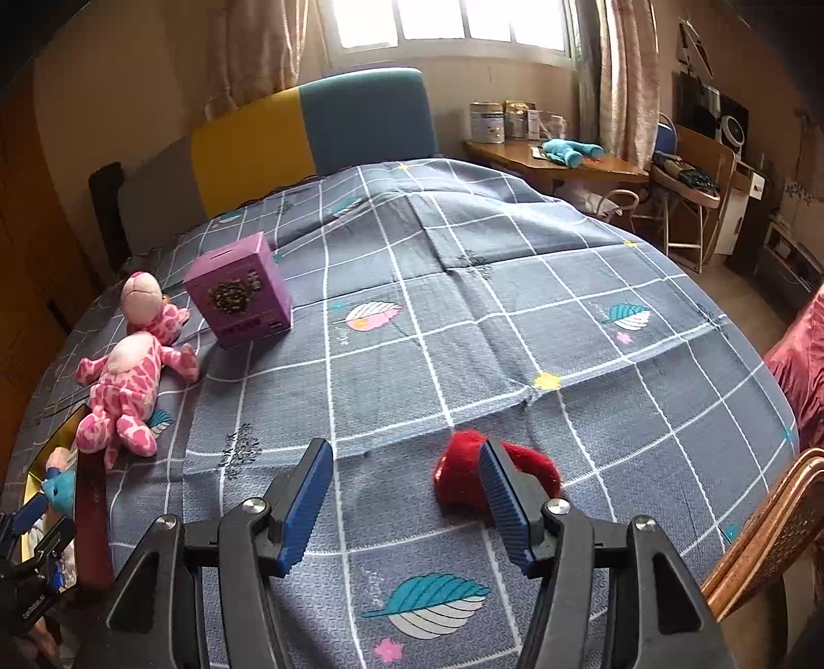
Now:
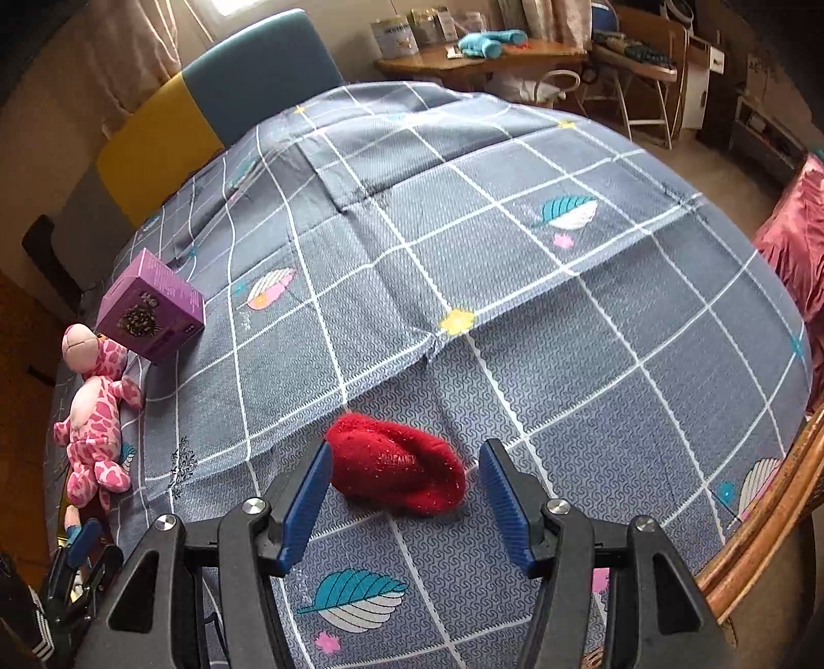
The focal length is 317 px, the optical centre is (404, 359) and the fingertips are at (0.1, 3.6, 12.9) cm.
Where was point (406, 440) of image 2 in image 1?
[519, 456]
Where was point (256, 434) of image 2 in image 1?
[345, 438]
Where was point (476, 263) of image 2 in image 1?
[561, 341]
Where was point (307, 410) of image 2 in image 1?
[409, 427]
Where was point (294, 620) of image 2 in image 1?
[355, 625]
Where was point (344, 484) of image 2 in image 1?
[447, 493]
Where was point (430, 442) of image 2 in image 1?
[540, 459]
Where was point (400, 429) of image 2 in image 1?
[515, 448]
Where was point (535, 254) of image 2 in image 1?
[604, 344]
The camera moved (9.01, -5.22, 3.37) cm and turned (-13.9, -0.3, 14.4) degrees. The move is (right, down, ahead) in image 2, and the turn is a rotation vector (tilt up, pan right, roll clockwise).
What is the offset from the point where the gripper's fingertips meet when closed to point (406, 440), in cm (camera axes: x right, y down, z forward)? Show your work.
Match in image 1: (519, 456)
Lens distortion: too large to triangulate
Depth: about 18.1 cm
Right of the camera = (x - centre x) * depth / focal length = (406 - 404) * 18.1 / 317 = 0.1 cm
Down from the camera = (y - centre y) * depth / focal length = (440 - 359) * 18.1 / 317 = 4.6 cm
From the fingertips = (right, down, depth) - fingertips = (0.1, 4.6, 18.1) - (0.1, 3.6, 12.9) = (0.0, 1.0, 5.2) cm
Between the fingers? no
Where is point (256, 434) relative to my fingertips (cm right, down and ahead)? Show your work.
Match in image 1: (345, 438)
Lens distortion: too large to triangulate
Depth: about 25.2 cm
Right of the camera: about -13.1 cm
Down from the camera: about 6.6 cm
From the fingertips = (right, down, depth) - fingertips = (-13.1, 6.6, 25.2) - (0.1, 3.6, 12.9) = (-13.2, 3.0, 12.3) cm
Between the fingers? no
